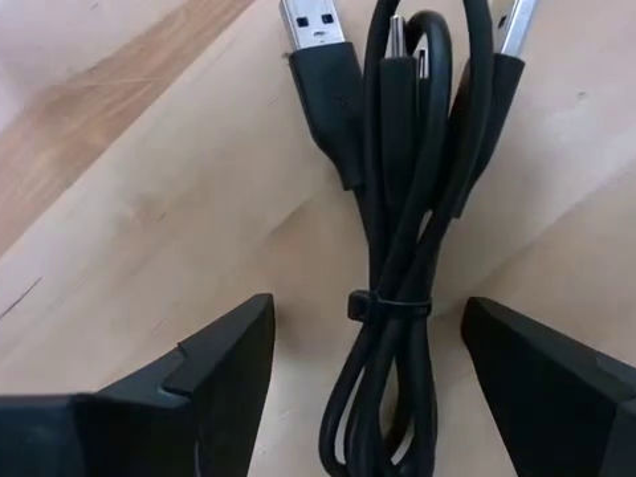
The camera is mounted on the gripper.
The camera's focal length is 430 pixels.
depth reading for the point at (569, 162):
10.0 cm
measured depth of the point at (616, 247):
10.1 cm
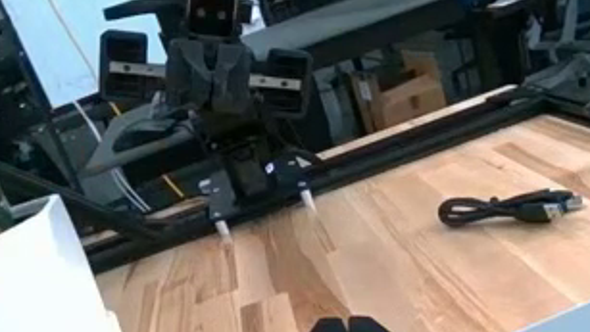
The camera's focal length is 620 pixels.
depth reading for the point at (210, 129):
72.2 cm
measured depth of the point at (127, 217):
74.8 cm
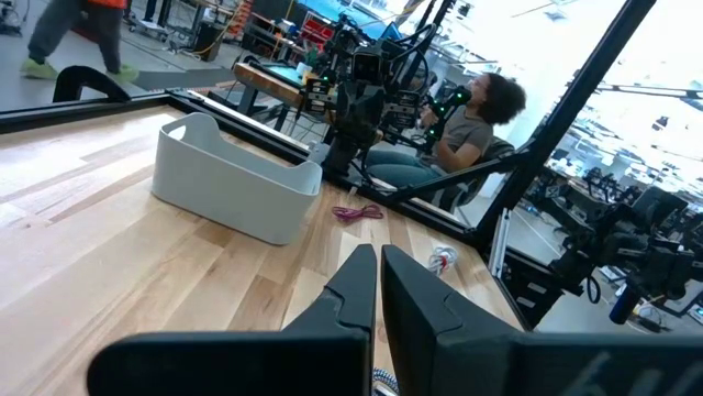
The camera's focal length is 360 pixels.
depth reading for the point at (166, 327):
28.5 cm
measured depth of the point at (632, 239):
70.3 cm
